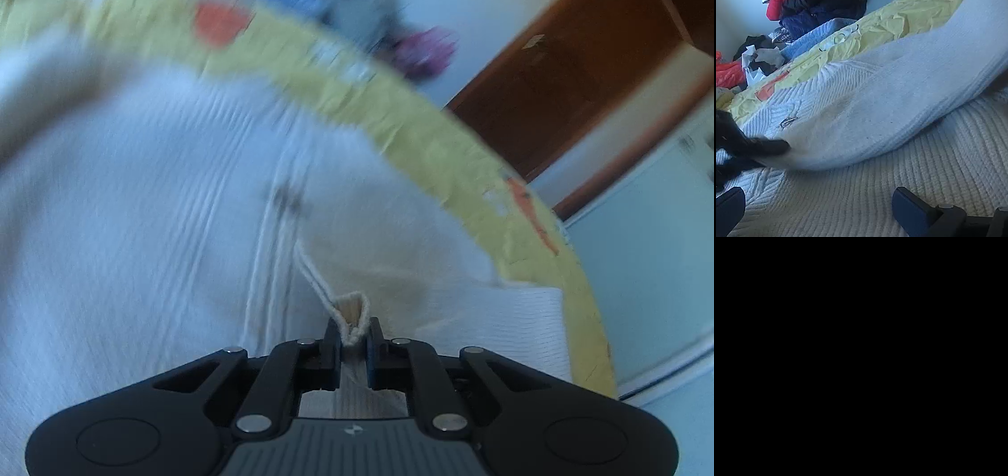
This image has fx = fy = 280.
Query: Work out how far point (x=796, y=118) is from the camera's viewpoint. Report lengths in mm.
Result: 358 mm.
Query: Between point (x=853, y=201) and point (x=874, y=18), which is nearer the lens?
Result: Point (x=853, y=201) is closest.
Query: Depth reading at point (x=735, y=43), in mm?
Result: It's about 2761 mm away.
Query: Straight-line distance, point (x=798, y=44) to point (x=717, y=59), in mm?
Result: Estimated: 330 mm.
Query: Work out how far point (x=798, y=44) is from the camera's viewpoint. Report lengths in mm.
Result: That's 907 mm.
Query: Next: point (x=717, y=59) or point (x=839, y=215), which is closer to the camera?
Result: Point (x=839, y=215) is closer to the camera.
